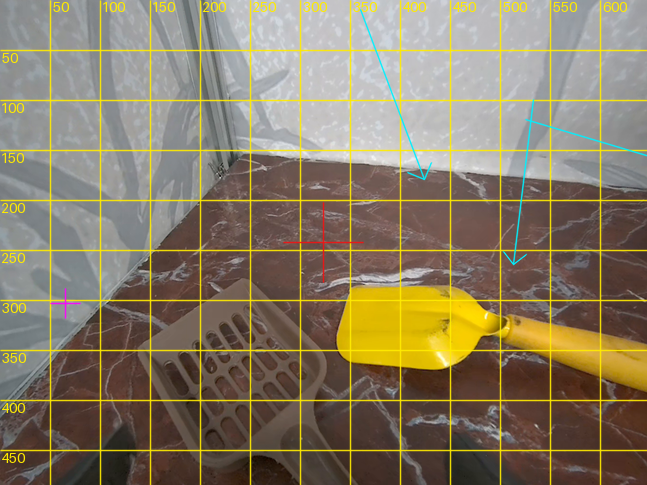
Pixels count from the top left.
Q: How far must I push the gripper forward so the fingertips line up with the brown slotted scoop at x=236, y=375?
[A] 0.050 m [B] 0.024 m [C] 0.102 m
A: C
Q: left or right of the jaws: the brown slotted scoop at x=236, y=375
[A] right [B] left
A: B
